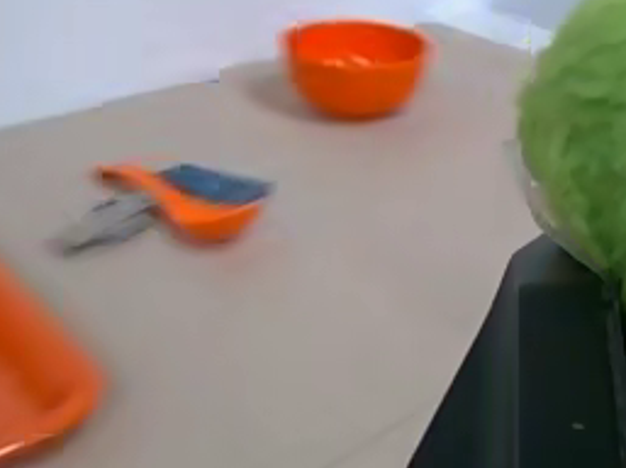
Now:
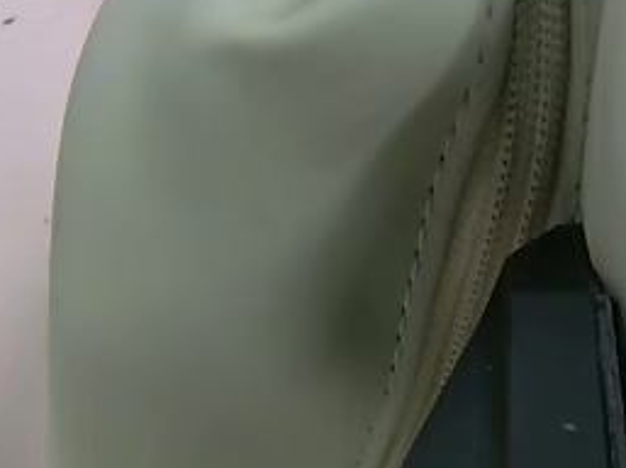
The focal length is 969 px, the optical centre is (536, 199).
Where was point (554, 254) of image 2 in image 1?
on the gripper
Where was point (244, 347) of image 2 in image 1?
out of view
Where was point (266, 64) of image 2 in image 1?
out of view
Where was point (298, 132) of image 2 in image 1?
out of view
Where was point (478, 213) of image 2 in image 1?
out of view
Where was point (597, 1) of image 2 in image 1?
out of view
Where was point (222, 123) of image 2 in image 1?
out of view
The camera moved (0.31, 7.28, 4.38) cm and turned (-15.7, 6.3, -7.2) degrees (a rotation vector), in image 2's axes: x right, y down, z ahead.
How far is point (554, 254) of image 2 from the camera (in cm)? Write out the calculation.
Same point in image 1: it moves with the camera, so can't triangulate
Depth by eye ~ 8.0 cm
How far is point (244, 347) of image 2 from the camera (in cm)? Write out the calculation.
Same point in image 1: out of view, so can't triangulate
Depth by eye ~ 10.5 cm
